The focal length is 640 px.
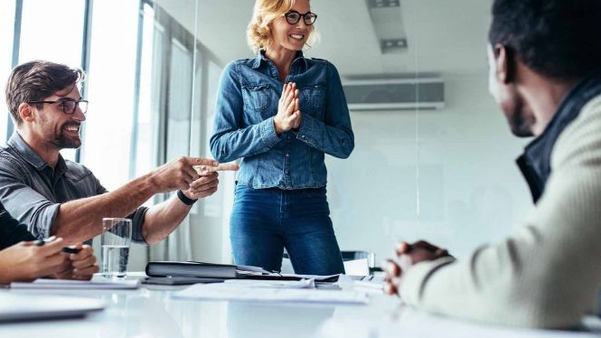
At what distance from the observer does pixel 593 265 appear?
65 centimetres

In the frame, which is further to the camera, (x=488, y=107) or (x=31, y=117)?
(x=488, y=107)

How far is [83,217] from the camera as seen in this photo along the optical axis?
2030 mm

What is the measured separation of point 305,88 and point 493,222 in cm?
259

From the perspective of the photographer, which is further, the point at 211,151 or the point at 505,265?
the point at 211,151

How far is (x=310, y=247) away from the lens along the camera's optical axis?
237 centimetres

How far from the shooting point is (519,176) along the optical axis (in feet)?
15.5

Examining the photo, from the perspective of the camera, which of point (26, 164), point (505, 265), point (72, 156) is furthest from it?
point (72, 156)

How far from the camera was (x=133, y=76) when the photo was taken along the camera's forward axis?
16.6ft

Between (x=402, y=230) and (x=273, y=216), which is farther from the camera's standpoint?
(x=402, y=230)

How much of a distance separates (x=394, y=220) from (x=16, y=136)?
3.10 meters

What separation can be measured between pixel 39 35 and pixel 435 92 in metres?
2.81

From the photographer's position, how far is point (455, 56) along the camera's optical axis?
4.84m

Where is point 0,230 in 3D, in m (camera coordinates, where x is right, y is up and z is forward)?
(-0.76, -0.15, 1.62)

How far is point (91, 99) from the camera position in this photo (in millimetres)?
4802

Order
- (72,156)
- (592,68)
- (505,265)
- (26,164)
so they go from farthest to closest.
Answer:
(72,156) > (26,164) > (592,68) > (505,265)

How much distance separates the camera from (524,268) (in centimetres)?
66

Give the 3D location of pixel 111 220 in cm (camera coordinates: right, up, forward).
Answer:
(-43, -12, 147)

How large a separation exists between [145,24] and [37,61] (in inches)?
110

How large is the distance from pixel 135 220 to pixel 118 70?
289 cm

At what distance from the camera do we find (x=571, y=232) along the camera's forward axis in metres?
0.66

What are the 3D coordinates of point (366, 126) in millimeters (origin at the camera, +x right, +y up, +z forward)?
(506, 330, 4947)

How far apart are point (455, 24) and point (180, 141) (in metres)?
2.32
